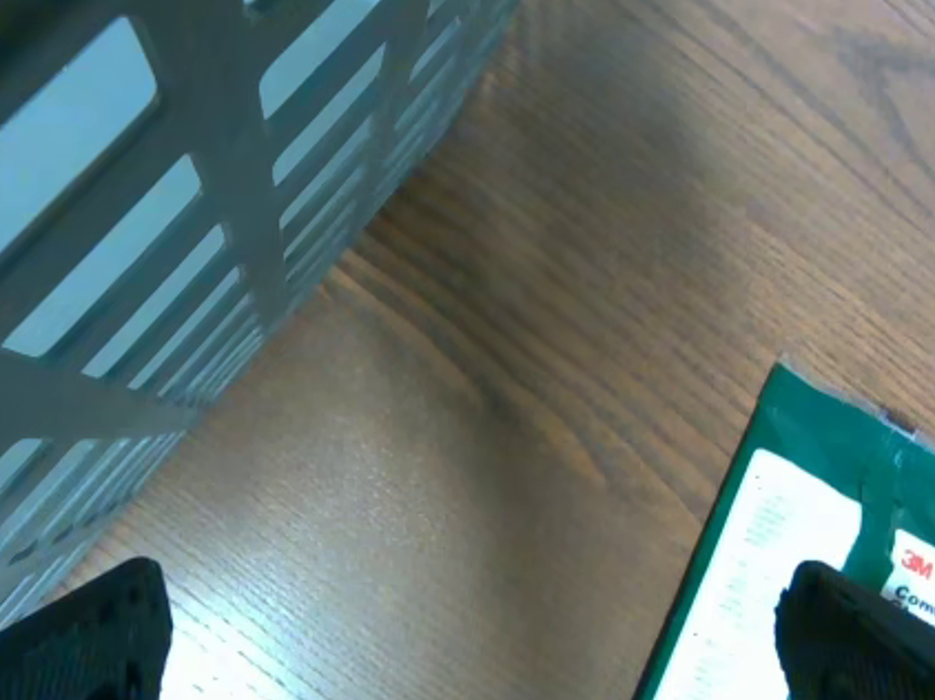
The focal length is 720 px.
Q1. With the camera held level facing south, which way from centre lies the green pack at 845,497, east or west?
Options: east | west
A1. west

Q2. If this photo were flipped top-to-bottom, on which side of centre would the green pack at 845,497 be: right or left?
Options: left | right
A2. right

